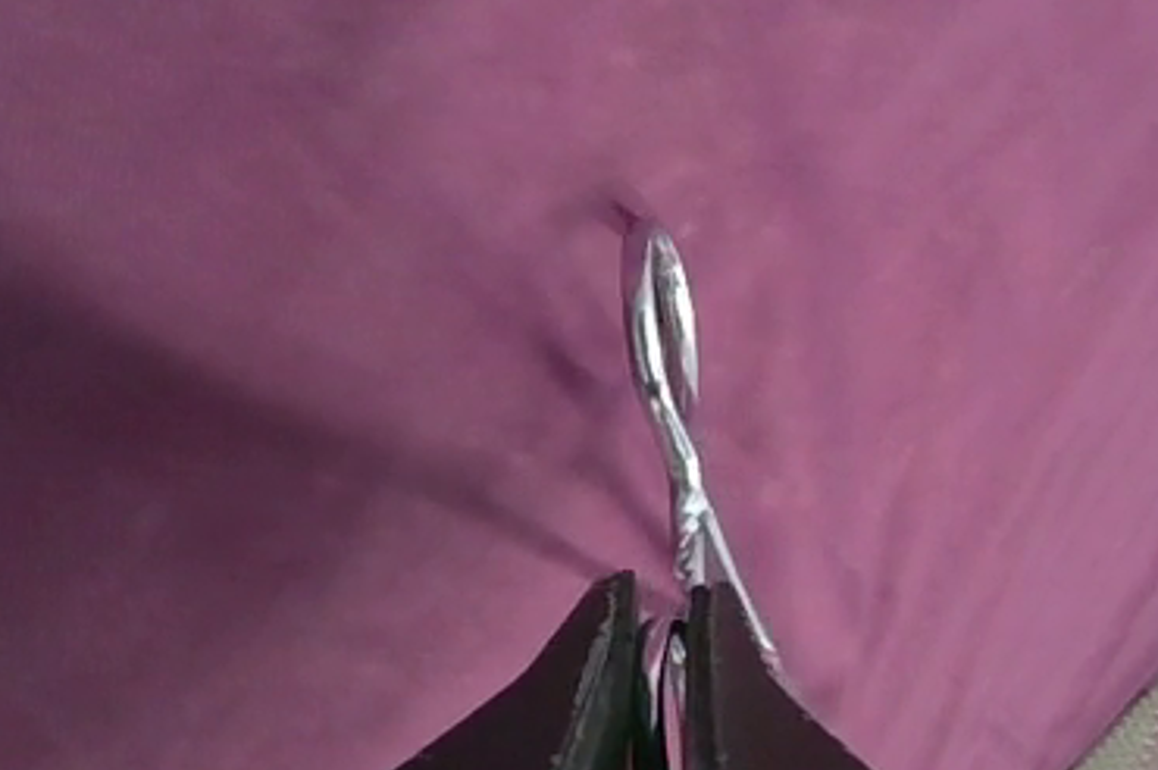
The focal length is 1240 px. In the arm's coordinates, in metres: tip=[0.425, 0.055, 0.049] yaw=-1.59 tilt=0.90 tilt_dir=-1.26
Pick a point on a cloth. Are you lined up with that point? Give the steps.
Cloth: at (204, 57)
Where the gripper would land, going straight down: (505, 499)
Offset right in the image ≈ -0.028 m
Offset up in the image ≈ 0.066 m
Image right, in the arm's axes = (cos(yaw), sin(yaw)) = (cos(-1.59), sin(-1.59)) = (-0.019, -1.000)
Image up, in the arm's axes = (-sin(yaw), cos(yaw)) = (1.000, -0.019)
Move = offset right × image right + offset up × image up = -0.028 × (-0.019, -1.000) + 0.066 × (1.000, -0.019) = (0.067, 0.027) m
New position = tip + move = (0.425, 0.055) + (0.067, 0.027) = (0.492, 0.082) m
Length of the move = √(0.067² + 0.027²) = 0.072 m
Lined up (within 0.02 m)? 0.072 ≥ 0.02, so no
